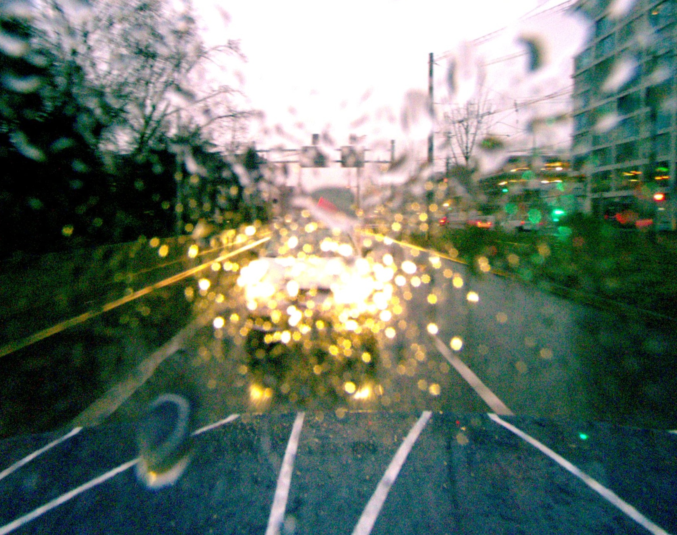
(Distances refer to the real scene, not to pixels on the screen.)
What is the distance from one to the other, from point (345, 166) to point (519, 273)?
853 inches

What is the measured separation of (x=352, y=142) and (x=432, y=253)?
56.7 feet

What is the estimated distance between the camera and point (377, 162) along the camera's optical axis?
95.9ft

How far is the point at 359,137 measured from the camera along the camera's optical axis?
29.3 meters

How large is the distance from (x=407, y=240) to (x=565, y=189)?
69904mm

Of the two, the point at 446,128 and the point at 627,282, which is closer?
the point at 627,282

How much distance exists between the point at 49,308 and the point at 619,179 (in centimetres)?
6423

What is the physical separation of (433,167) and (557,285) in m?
12.9

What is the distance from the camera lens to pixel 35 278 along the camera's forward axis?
18.5ft

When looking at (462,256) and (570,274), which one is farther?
(462,256)

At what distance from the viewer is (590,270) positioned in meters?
10.8

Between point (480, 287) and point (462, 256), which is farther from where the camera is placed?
point (462, 256)

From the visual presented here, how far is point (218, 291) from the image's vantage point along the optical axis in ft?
27.8

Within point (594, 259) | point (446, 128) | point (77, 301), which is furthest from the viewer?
point (446, 128)

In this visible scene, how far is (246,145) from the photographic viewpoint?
104ft

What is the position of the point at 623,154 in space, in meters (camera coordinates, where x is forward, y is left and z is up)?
(51.82, -37.28, 15.14)

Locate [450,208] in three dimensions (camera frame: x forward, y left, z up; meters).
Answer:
(50.91, -14.67, 8.07)

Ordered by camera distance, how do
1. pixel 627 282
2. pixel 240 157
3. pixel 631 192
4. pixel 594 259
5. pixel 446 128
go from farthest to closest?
1. pixel 631 192
2. pixel 240 157
3. pixel 446 128
4. pixel 594 259
5. pixel 627 282

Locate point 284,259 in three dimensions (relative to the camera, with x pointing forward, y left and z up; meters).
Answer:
(6.42, 0.96, 0.15)

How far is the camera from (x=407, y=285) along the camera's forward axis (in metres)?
8.99

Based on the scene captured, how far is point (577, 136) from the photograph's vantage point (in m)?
60.2

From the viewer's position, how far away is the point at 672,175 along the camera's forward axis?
4276 centimetres

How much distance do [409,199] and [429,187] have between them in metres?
5.02
